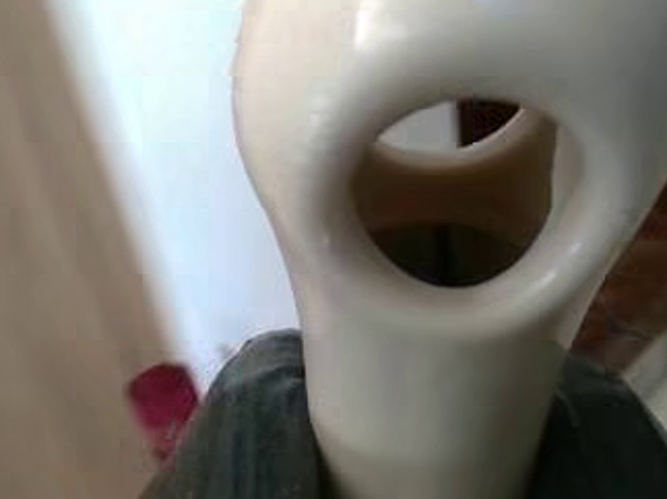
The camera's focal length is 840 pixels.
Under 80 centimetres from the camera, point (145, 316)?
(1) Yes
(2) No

2

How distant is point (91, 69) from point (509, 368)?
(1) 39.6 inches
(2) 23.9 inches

1

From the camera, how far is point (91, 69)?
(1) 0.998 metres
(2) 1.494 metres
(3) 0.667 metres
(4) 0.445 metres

1

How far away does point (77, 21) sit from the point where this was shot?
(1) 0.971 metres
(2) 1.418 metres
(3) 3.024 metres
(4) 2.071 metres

1

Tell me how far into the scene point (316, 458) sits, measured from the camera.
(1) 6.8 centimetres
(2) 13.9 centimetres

1

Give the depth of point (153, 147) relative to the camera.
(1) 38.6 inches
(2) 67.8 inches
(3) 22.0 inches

1

